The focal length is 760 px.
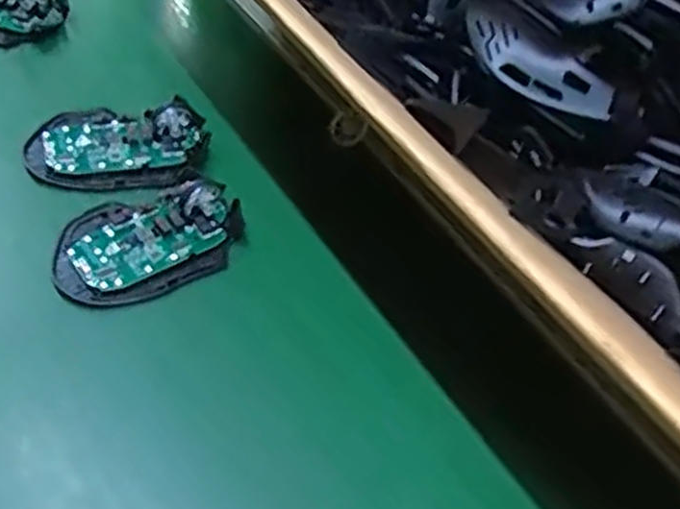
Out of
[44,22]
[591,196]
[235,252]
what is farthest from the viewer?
[44,22]

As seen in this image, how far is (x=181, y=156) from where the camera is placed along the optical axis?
48.9cm

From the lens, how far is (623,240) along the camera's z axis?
409mm

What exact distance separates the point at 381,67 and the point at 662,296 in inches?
7.68

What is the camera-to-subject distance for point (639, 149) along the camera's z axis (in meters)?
0.439

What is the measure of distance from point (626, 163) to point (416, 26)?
0.146 meters

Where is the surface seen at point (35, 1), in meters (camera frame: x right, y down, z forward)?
(-0.224, -0.186, 0.541)

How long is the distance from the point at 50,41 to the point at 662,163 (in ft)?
1.373

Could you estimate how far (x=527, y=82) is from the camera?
0.422 m

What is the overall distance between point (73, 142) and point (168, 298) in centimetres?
13.0

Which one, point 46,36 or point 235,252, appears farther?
point 46,36

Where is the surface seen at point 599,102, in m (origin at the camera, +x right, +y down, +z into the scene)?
(0.131, -0.078, 0.415)

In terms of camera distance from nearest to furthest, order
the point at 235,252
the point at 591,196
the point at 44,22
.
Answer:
the point at 591,196 → the point at 235,252 → the point at 44,22

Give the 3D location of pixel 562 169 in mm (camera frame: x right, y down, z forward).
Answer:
(113, -43, 412)

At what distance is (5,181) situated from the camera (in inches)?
18.13

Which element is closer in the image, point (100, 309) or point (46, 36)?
point (100, 309)

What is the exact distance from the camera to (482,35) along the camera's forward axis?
0.430 metres

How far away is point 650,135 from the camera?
1.436 feet

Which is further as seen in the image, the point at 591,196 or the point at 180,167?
the point at 180,167

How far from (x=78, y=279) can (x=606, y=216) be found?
283 mm

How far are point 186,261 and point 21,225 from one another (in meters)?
0.103

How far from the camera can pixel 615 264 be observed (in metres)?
0.416

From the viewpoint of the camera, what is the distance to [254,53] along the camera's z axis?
0.722 meters
